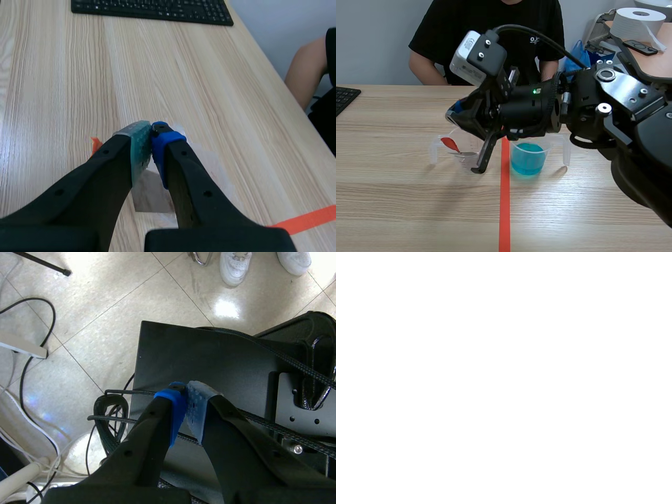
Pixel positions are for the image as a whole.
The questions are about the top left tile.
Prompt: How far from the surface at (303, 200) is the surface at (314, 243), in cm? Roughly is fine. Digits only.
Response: 6

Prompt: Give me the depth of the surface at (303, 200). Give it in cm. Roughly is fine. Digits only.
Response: 33

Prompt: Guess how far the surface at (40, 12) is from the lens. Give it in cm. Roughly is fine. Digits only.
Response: 44

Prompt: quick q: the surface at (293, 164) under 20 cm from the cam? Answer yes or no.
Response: no

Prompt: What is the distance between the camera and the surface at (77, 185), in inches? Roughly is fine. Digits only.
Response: 3

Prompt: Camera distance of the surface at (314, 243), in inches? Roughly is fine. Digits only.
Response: 12

